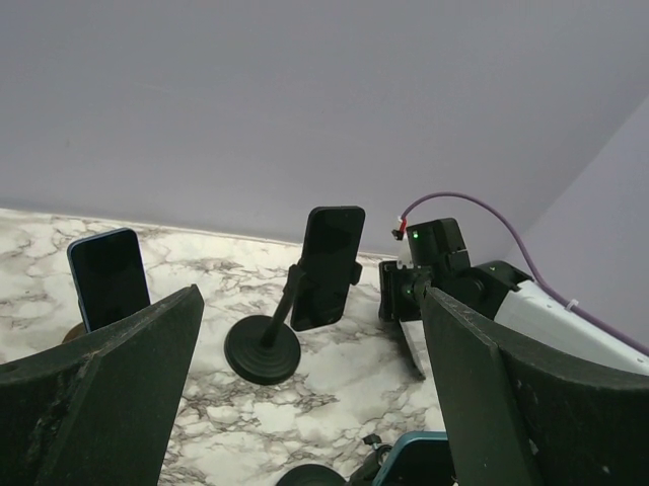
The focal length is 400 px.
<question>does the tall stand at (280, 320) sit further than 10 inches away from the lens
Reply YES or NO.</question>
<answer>YES</answer>
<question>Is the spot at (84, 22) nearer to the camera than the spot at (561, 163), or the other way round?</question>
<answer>The spot at (84, 22) is in front.</answer>
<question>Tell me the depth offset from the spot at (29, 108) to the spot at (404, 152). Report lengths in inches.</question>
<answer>The spot at (404, 152) is farther by 8.1 inches.</answer>
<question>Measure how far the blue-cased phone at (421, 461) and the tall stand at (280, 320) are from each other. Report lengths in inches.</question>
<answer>The distance is about 11.3 inches.</answer>
